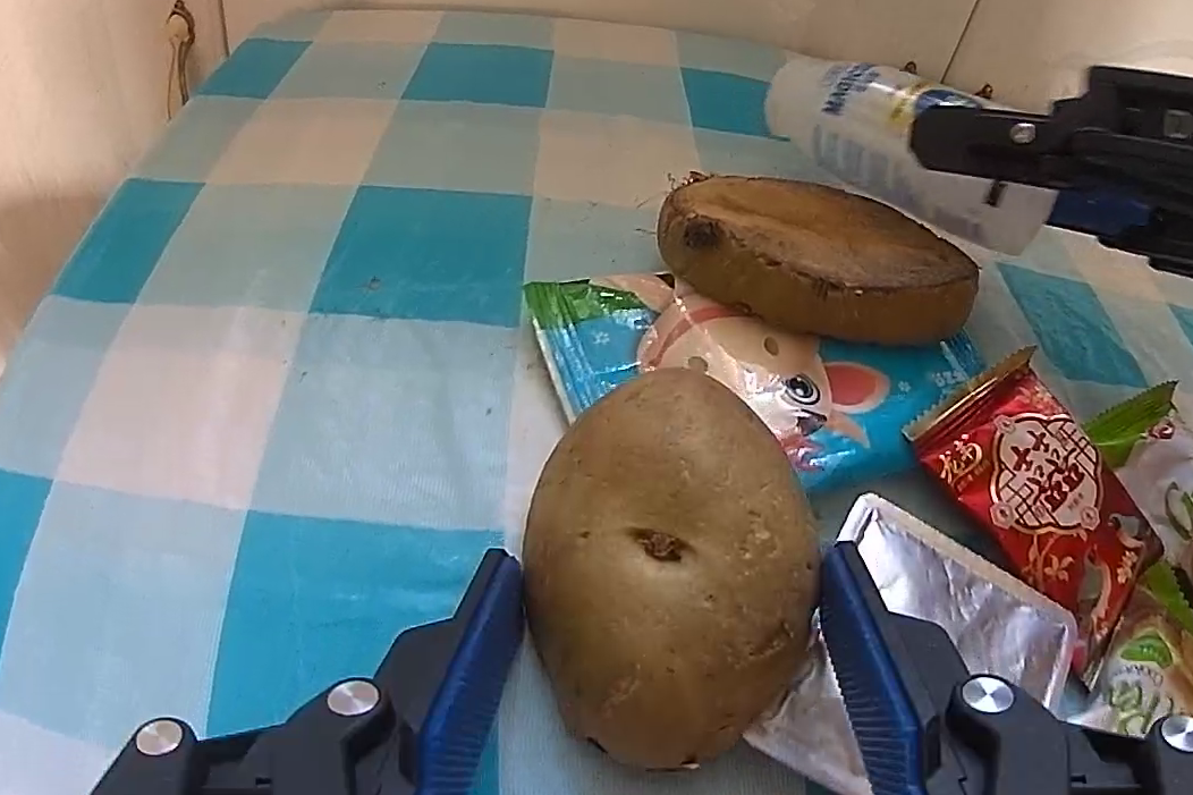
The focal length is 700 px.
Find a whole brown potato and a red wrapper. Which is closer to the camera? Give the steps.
Whole brown potato: pixel (660, 485), depth ≈ 11.3 cm
Red wrapper: pixel (1034, 497), depth ≈ 14.9 cm
Depths: 11.3 < 14.9
Answer: whole brown potato
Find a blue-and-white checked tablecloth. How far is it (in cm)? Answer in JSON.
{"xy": [229, 383], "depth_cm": 14.2}
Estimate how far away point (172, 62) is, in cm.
28.4
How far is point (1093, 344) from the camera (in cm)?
22.5
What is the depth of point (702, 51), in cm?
30.4
